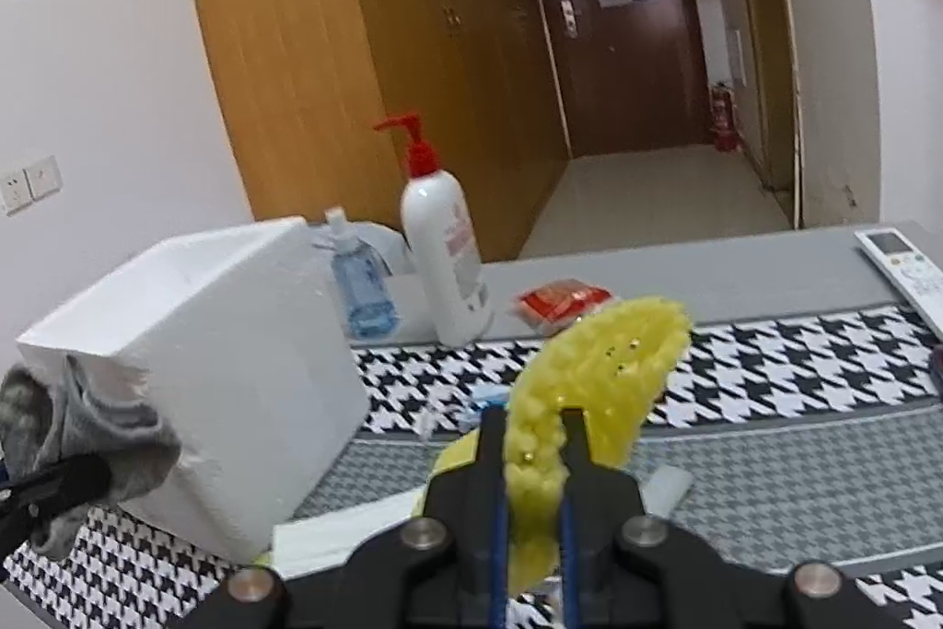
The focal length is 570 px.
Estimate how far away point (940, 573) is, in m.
0.190
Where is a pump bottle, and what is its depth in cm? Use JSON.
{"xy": [443, 250], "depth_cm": 45.2}
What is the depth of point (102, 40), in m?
1.092
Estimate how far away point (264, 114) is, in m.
1.563
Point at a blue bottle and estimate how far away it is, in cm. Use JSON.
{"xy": [358, 284], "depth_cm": 52.2}
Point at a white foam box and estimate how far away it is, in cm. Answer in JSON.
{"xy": [206, 368], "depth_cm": 27.2}
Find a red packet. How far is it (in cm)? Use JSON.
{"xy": [561, 305], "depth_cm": 47.3}
